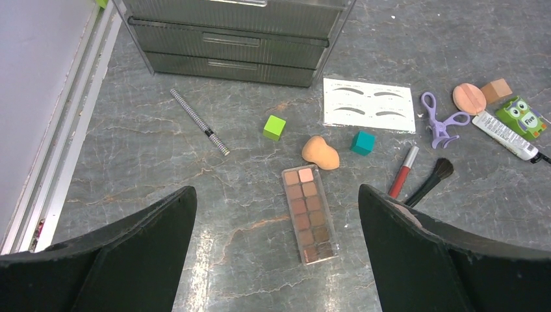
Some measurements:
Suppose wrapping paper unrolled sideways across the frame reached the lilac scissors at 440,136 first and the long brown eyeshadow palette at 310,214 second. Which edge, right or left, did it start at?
right

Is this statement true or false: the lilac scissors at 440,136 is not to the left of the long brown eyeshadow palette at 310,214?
true

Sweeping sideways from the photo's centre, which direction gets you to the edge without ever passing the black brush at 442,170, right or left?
left

